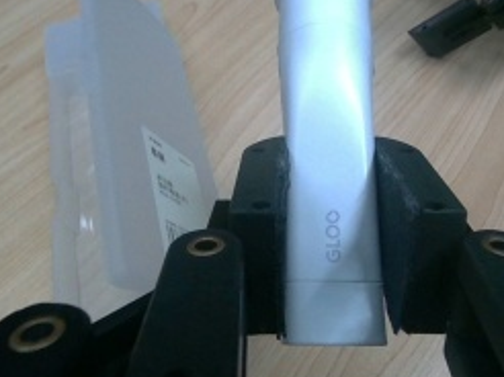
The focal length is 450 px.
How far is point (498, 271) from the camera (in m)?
0.07
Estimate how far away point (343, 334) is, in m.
0.09
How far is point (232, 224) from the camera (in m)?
0.08
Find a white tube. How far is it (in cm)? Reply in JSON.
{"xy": [332, 289], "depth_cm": 9.0}
